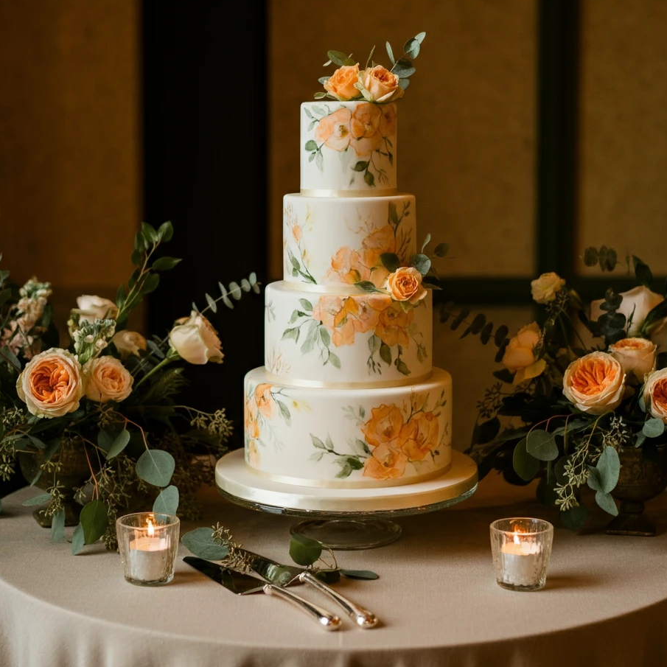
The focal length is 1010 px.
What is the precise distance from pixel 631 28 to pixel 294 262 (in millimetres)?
2368

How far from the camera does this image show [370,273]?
5.19 ft

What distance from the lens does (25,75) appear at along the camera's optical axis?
3.37 metres

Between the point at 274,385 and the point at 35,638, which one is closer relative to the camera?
the point at 35,638

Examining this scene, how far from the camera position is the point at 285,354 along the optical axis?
1603 millimetres

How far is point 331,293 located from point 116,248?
1.99m

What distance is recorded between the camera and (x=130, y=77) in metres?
3.37

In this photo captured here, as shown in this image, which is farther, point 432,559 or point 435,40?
point 435,40

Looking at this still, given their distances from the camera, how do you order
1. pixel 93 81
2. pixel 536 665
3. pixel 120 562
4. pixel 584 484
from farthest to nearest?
pixel 93 81 > pixel 584 484 > pixel 120 562 > pixel 536 665

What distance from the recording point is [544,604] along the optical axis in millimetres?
1346

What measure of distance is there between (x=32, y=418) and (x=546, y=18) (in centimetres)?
259

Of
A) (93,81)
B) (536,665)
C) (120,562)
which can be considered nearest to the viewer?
(536,665)

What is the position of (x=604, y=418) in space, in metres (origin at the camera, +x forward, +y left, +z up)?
(1.63, -0.44, -0.14)

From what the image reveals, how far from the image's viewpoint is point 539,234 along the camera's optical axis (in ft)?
11.7

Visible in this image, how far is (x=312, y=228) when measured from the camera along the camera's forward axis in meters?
1.59

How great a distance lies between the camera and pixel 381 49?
3499mm

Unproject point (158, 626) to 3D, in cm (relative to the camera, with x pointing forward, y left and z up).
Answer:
(127, 22, -37)

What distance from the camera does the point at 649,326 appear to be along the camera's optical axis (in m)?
1.74

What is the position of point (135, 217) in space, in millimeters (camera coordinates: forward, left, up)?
(3420, 668, 394)

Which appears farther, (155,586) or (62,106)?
(62,106)

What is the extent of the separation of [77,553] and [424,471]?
0.55 meters

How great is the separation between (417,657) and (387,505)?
12.6 inches
